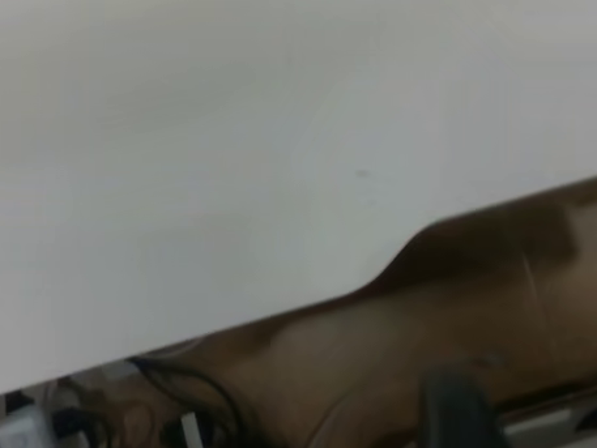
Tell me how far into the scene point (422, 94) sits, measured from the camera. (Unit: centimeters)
45.5 cm.

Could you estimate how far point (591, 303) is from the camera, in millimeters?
1310 mm.

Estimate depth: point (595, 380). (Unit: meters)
1.301 m.

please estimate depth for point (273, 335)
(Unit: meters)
1.292 m.

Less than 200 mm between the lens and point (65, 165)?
Nope.

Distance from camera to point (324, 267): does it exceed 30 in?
Nope.

